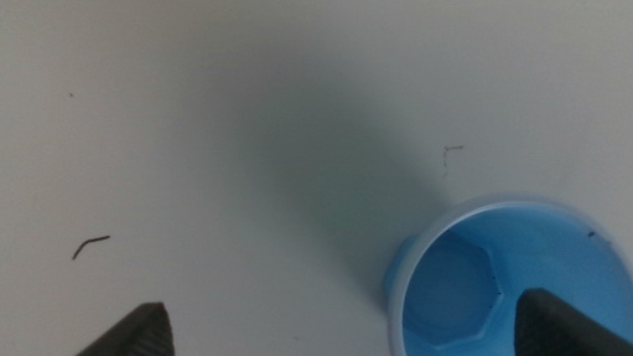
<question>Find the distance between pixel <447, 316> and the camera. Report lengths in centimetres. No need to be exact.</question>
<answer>22</answer>
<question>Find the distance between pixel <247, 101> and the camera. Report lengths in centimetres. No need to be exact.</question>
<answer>23</answer>
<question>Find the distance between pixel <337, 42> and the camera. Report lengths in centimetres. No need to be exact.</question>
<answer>24</answer>
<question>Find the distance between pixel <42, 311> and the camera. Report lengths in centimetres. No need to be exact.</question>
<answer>22</answer>
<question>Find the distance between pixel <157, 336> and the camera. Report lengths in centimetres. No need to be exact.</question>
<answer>11</answer>
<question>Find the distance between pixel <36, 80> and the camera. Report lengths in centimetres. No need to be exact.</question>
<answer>23</answer>
